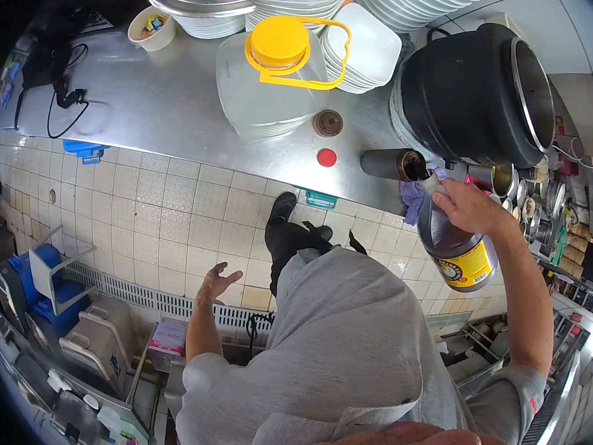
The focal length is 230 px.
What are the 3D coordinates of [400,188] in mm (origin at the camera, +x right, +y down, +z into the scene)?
(265, -88, 539)

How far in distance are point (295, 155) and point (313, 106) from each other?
0.116 meters

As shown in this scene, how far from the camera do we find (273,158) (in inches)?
18.56

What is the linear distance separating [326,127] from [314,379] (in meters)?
0.442

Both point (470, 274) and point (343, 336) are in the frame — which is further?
point (470, 274)

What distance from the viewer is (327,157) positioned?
0.479 meters

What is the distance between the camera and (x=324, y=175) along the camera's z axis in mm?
497

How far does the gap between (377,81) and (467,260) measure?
36.9cm

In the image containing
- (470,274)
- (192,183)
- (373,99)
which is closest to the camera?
(470,274)

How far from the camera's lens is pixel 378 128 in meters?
0.489

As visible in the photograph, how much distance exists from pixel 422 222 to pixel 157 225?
1392mm

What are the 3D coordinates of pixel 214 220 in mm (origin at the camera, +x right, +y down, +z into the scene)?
(-493, -10, 1302)

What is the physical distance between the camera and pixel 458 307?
6.592 ft

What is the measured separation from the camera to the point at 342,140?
0.485 meters

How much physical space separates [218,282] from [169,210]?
0.844 metres

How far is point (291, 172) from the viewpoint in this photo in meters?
0.487

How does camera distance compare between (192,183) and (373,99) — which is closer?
(373,99)

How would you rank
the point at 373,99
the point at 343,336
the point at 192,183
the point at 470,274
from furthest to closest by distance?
the point at 192,183 → the point at 373,99 → the point at 470,274 → the point at 343,336

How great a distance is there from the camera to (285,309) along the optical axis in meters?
0.379

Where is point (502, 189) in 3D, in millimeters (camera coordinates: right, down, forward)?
(709, -119, 546)

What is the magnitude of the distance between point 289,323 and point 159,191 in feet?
3.982

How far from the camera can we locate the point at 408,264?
1.679 metres

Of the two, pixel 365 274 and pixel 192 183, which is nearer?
pixel 365 274
